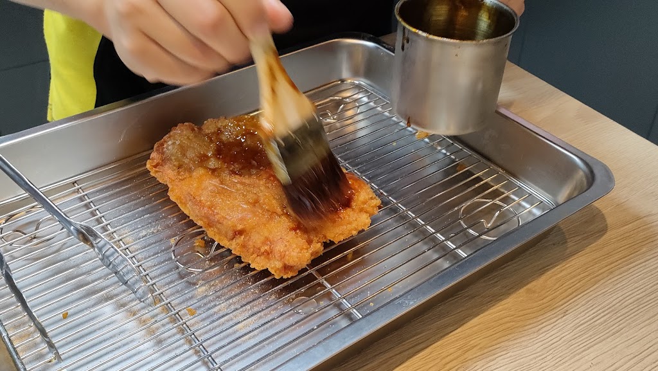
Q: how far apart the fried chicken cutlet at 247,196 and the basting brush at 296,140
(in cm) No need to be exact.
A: 7
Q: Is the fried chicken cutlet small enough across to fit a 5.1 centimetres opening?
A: No.
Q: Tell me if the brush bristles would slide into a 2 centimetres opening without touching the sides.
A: No.
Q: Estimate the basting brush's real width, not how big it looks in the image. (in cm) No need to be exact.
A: 5
